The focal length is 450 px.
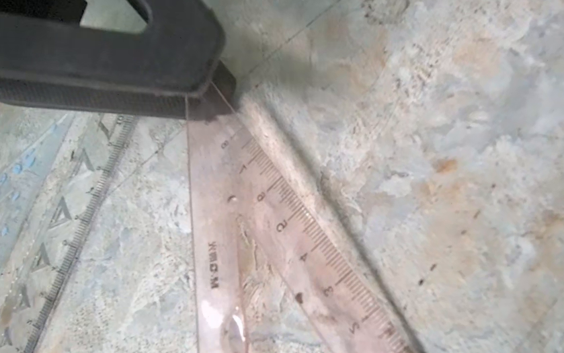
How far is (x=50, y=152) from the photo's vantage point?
20.3 centimetres

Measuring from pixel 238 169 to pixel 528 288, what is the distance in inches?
3.29

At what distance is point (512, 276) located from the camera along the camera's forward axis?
90 mm

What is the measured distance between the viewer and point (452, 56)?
0.382 ft

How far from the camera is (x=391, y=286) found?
10.1 cm

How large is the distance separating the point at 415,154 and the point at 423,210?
0.014 m

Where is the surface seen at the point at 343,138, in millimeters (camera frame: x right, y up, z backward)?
(17, 9, -124)

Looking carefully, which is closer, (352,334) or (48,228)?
(352,334)

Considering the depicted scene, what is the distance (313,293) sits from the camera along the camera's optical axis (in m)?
0.111

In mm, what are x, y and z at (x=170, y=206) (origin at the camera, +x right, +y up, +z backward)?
(-36, -10, -148)

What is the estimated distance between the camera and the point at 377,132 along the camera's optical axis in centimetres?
11.9

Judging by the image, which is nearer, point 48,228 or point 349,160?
point 349,160

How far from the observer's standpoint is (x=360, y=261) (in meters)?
0.107

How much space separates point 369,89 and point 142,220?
3.28 inches

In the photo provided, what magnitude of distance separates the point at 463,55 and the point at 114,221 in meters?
0.121

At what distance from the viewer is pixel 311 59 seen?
140 millimetres

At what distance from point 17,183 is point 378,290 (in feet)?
0.587

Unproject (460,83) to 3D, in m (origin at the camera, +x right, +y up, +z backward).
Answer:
(0.044, 0.021, -0.112)

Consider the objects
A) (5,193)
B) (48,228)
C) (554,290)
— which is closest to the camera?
(554,290)

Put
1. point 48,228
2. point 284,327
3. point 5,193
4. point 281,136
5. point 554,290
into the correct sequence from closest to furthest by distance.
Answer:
1. point 554,290
2. point 284,327
3. point 281,136
4. point 48,228
5. point 5,193

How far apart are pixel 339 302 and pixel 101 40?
0.250 ft

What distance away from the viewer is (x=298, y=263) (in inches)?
4.56

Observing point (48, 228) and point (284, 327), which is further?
point (48, 228)
